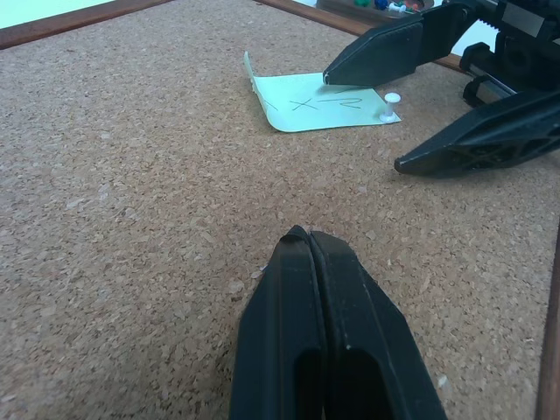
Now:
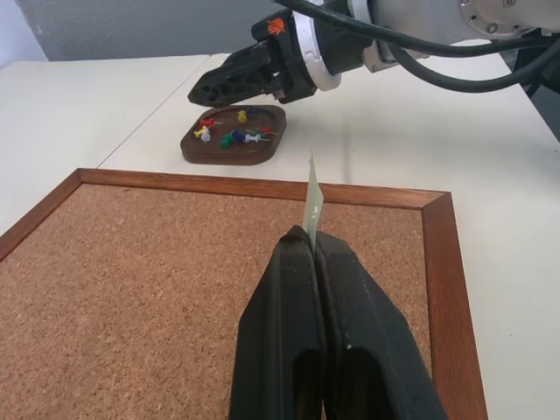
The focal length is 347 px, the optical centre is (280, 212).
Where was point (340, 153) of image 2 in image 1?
hidden
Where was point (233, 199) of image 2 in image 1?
hidden
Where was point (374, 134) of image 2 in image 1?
hidden
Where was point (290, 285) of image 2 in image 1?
on the gripper
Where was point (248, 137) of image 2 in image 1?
[391, 6]
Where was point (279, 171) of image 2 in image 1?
hidden
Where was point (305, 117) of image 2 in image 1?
hidden
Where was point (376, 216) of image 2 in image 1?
hidden
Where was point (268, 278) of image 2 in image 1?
on the gripper
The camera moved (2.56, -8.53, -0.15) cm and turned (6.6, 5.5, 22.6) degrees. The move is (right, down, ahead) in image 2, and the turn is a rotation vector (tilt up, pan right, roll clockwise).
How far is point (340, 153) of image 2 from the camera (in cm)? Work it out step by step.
In image 1: hidden, so can't triangulate
Depth ≈ 28.7 cm
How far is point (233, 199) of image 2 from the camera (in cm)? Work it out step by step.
In image 1: hidden, so can't triangulate
Depth ≈ 23.9 cm
